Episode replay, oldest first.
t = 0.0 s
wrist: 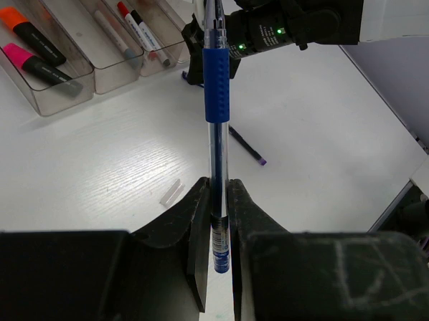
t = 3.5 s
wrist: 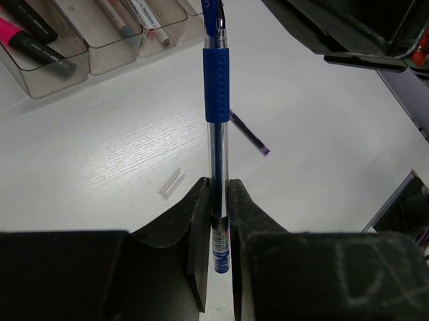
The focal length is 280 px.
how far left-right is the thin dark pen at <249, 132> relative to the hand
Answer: right: 1.4 inches
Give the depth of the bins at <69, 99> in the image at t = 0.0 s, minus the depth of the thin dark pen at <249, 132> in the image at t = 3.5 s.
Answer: -3.4 inches
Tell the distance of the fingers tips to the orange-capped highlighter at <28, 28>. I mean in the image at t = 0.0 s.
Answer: 16.6 inches
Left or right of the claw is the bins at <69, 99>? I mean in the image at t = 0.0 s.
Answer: left
